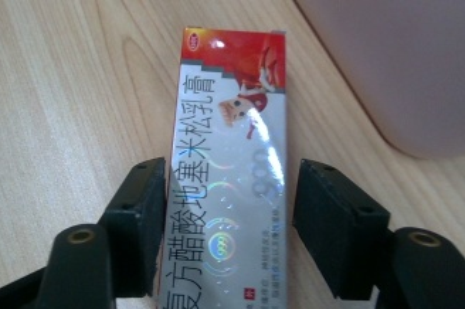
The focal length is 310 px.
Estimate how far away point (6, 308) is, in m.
0.061
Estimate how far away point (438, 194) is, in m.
0.127
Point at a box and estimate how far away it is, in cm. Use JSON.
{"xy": [223, 278], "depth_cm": 8.0}
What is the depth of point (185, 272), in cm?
8.0
